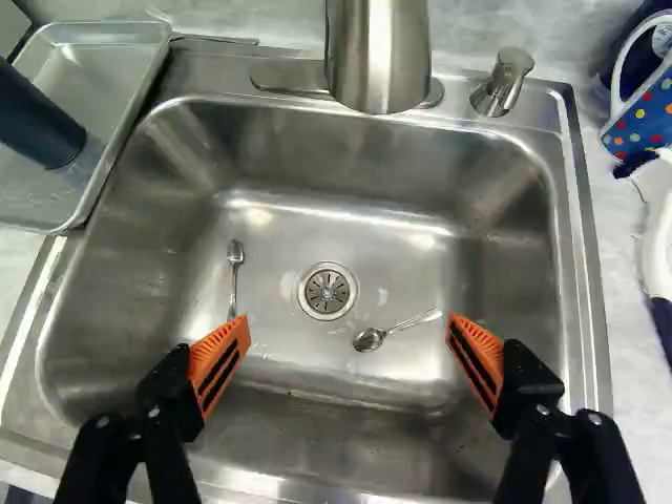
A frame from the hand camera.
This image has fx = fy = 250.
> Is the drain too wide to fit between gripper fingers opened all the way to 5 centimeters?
Yes.
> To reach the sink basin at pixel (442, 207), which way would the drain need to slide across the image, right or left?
Right.
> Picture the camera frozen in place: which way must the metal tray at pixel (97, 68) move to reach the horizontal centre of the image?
Right.
